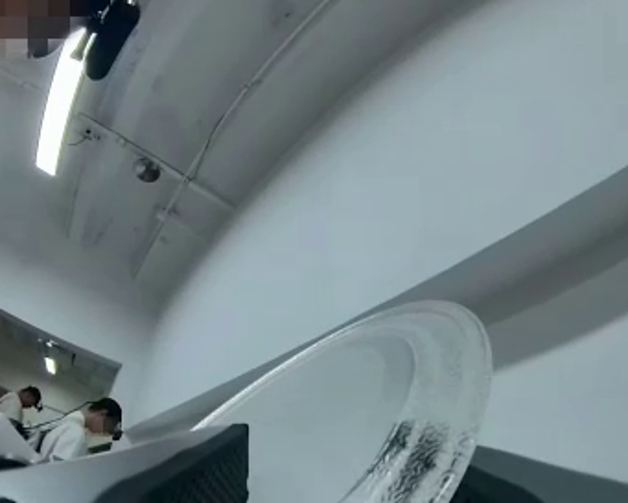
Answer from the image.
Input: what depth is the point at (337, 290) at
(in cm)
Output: around 69.2 centimeters
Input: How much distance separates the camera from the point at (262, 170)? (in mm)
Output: around 2135 millimeters
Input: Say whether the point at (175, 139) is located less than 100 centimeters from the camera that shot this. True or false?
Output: false
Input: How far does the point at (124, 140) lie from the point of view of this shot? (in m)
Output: around 2.024 meters
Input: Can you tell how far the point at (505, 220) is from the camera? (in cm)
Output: around 43.9 centimeters
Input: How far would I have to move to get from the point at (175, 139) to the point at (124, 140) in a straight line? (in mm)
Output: around 458 millimeters
